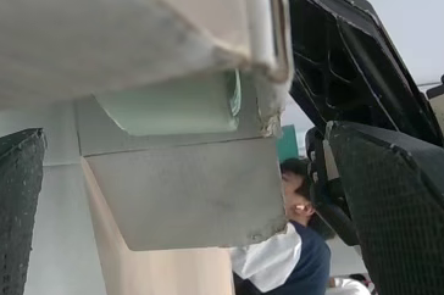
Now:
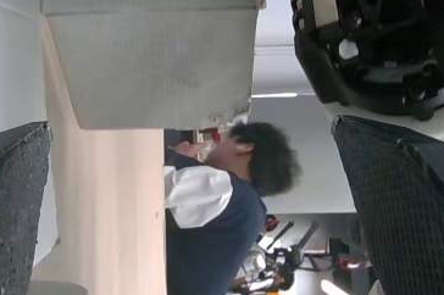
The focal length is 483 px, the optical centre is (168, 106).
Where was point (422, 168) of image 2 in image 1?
on the gripper
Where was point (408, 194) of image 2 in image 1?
on the gripper
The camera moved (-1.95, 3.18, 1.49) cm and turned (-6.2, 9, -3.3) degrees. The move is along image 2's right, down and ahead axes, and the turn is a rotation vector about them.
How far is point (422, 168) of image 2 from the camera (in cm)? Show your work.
Match in image 1: it moves with the camera, so can't triangulate
Depth by eye ≈ 7.2 cm
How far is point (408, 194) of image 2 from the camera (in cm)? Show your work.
Match in image 1: it moves with the camera, so can't triangulate
Depth by eye ≈ 7.5 cm
